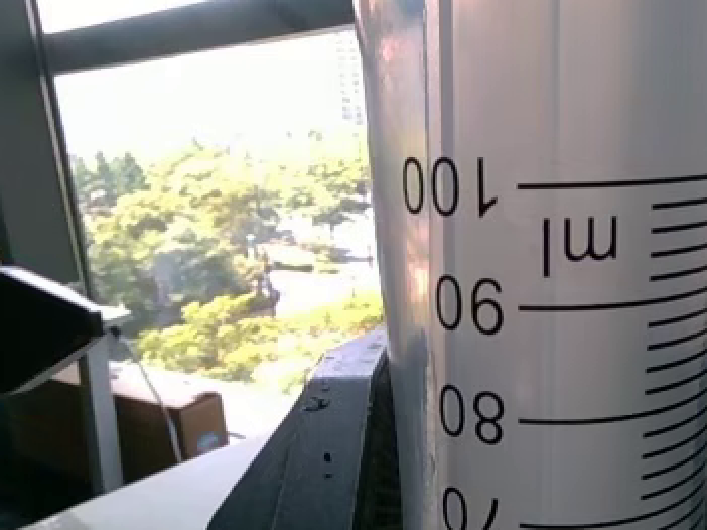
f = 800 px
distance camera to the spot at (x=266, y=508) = 65 mm
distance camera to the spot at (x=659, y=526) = 70 mm
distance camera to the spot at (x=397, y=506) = 77 mm
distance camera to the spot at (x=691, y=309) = 66 mm
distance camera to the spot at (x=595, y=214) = 63 mm
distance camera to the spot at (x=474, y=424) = 69 mm
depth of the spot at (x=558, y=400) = 66 mm
